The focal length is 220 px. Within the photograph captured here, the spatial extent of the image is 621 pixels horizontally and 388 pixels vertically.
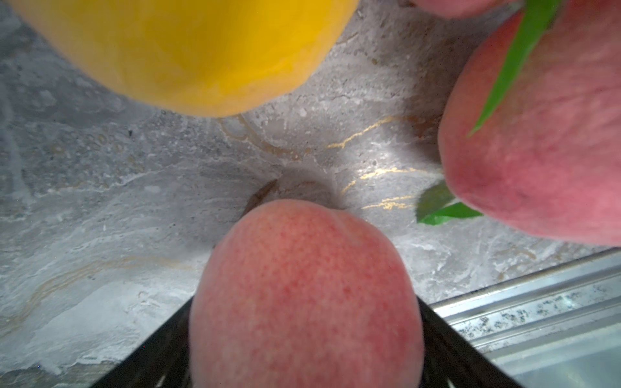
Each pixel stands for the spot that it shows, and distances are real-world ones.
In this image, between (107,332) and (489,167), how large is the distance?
22.6 centimetres

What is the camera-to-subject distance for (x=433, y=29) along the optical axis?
3.61 inches

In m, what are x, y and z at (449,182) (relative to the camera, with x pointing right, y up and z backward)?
(0.058, 0.000, -0.088)

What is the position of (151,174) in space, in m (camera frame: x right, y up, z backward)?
(-0.076, 0.004, -0.108)

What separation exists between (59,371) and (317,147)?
235 millimetres

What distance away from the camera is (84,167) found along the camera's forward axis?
10.5cm

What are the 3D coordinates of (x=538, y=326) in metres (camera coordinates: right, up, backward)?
(0.171, -0.098, -0.159)

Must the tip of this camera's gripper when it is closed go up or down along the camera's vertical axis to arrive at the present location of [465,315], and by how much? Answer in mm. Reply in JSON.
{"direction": "down", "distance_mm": 37}

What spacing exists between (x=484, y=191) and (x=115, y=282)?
19.0 cm

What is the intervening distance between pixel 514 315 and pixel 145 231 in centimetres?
24.7

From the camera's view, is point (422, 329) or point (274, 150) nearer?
point (422, 329)

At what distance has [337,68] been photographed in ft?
0.312

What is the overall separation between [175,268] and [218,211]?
0.046 meters

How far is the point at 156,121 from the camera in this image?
99mm

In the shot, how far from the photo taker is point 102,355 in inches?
5.95

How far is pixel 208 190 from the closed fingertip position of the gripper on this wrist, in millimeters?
71

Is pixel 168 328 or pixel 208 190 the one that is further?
pixel 208 190

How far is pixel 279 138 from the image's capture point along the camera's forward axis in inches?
4.12

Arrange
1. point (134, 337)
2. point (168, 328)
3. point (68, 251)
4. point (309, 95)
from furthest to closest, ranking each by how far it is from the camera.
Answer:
point (134, 337) > point (68, 251) > point (309, 95) > point (168, 328)

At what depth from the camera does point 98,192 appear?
11.0 cm

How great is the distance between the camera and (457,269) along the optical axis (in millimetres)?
139

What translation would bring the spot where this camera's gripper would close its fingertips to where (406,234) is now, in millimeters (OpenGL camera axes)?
(59, 22, -32)

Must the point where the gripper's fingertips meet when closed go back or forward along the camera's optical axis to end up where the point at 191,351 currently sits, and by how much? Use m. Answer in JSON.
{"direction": "back", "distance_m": 0.030}

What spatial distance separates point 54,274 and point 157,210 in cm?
7.7

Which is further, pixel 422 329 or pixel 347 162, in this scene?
pixel 347 162

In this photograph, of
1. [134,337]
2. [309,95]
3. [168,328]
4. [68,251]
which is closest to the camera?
[168,328]

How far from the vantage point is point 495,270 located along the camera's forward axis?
141mm
